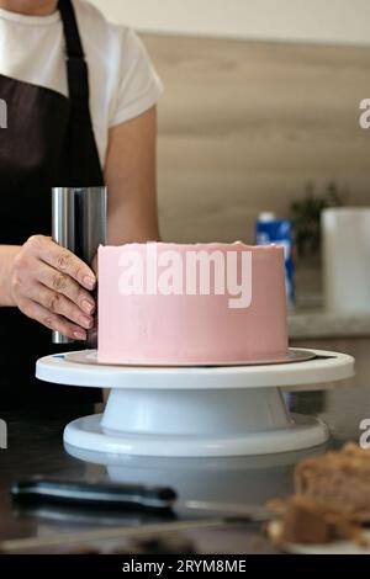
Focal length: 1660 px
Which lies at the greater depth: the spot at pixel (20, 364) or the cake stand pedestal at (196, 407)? The spot at pixel (20, 364)
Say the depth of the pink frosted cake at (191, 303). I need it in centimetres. 146.2 centimetres
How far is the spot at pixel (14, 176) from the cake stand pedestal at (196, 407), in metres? 0.759 metres
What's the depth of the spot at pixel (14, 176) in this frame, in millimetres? 2137 millimetres
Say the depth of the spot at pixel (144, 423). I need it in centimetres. 147.0 centimetres
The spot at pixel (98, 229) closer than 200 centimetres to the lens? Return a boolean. True
